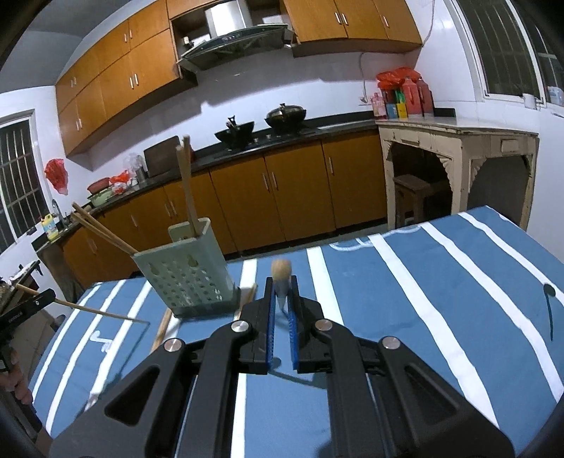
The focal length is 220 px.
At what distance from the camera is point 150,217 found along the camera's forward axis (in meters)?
1.493

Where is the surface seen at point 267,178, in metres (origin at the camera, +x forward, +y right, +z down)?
(1.397, -0.091, -0.329)

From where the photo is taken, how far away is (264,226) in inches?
61.59

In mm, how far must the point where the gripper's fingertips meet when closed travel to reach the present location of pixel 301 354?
67

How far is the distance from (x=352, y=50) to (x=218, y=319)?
2.167 meters

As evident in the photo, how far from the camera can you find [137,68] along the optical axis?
1.111m

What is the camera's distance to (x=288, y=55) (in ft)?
4.788

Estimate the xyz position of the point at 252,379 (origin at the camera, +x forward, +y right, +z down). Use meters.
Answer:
(0.215, -0.035, 0.182)

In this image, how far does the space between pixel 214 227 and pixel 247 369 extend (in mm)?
1569

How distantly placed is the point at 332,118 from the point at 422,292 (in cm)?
181.2

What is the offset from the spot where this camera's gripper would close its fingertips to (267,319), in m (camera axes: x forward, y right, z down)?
(-0.048, -0.007, -0.001)

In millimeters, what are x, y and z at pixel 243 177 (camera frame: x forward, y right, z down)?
(1389, -253, -337)

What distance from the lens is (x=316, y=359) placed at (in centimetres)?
6.1

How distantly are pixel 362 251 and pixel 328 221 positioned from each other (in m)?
1.188

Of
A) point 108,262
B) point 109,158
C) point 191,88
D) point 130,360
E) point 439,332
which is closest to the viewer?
point 439,332

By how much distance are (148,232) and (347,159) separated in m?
1.615

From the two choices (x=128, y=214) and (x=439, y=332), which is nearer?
(x=439, y=332)

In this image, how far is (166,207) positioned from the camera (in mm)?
1460

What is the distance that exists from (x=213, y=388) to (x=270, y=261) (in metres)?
0.385

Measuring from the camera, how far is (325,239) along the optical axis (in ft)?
5.308

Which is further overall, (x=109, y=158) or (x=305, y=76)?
(x=109, y=158)

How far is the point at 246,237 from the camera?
63.16 inches

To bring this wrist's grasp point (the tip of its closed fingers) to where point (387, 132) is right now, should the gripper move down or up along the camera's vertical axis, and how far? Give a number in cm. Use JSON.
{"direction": "up", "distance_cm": 61.0}

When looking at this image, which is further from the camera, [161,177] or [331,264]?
[161,177]

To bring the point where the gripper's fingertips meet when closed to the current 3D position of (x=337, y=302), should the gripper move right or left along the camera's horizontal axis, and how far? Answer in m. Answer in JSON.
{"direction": "right", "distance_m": 0.082}

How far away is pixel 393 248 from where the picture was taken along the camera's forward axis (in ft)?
1.230

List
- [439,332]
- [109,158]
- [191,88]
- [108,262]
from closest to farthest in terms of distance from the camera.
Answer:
1. [439,332]
2. [108,262]
3. [191,88]
4. [109,158]
